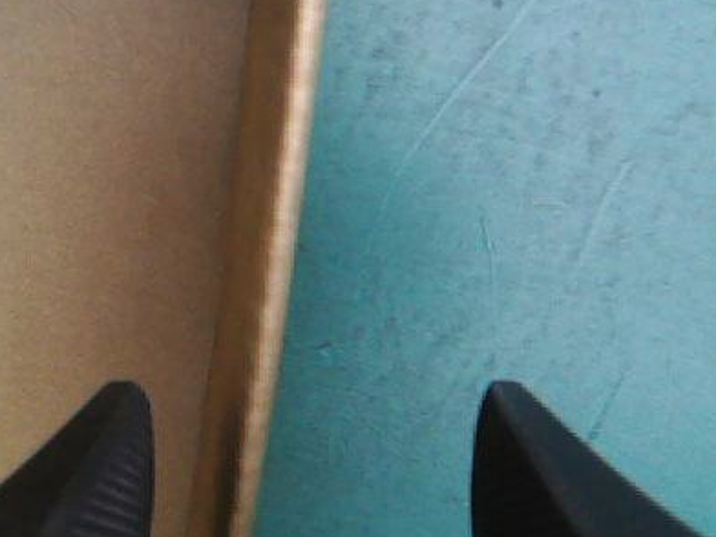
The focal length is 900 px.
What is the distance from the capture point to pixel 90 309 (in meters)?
0.200

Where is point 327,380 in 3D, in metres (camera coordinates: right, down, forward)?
(-0.007, 0.027, 0.220)

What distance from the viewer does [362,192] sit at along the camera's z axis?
212mm

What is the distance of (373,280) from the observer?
0.217 metres

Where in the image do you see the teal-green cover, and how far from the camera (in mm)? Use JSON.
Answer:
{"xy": [592, 143], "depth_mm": 214}

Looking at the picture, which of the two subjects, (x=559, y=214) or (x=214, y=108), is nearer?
(x=214, y=108)

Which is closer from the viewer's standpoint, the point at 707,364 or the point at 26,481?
the point at 26,481

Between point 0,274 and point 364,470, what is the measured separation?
3.85 inches

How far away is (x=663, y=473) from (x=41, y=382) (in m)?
0.150

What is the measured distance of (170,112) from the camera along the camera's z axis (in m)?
0.192

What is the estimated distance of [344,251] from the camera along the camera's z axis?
21.5 cm

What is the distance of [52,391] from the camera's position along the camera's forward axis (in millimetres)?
202

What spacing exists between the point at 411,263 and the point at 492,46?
0.177 ft

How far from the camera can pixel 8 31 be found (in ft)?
0.607

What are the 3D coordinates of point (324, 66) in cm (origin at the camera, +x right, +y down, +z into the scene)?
(-0.8, -4.7, 20.7)

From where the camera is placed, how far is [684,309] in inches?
8.78

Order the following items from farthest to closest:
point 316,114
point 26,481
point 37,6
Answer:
point 316,114
point 37,6
point 26,481

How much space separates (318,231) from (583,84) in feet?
0.230
